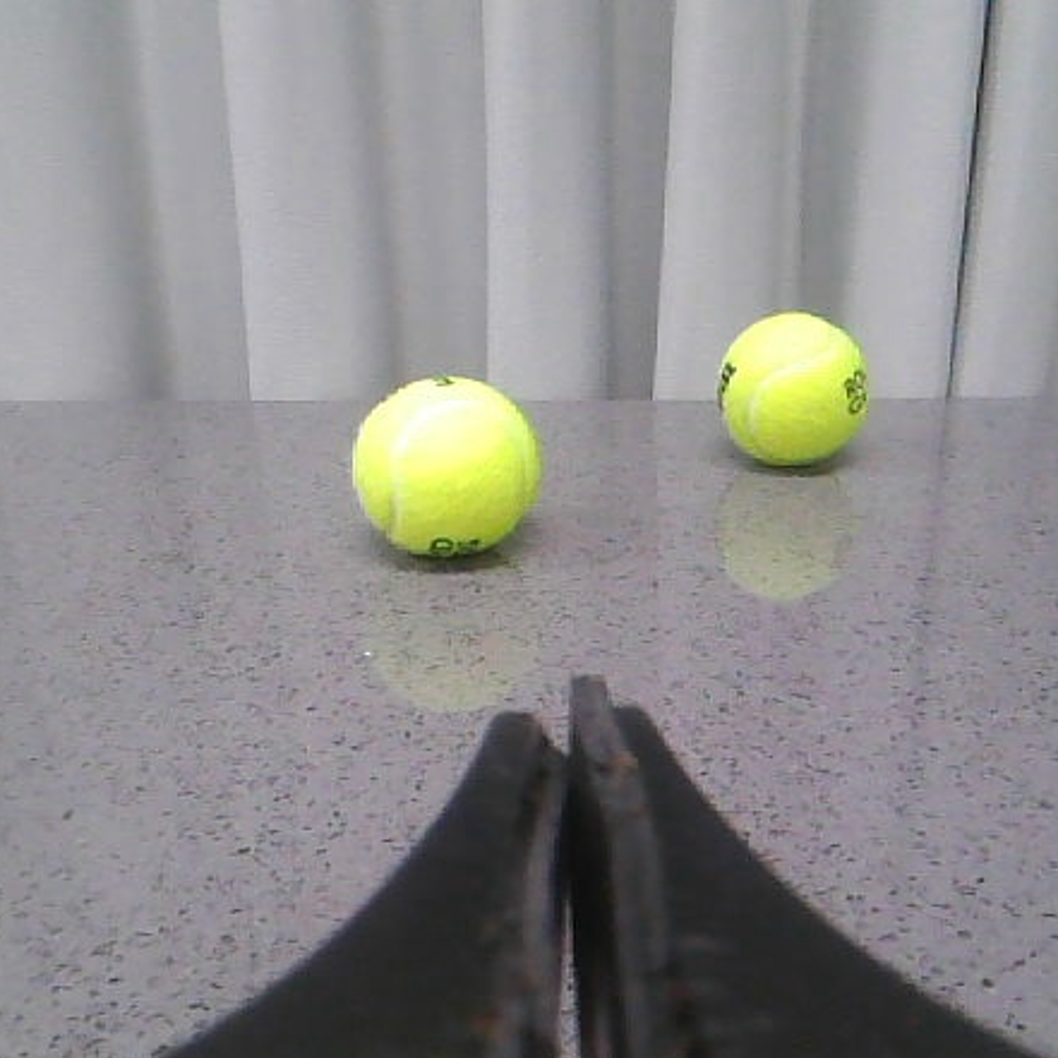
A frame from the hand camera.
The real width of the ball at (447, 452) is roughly 0.071m.
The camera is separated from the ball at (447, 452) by 0.429m.
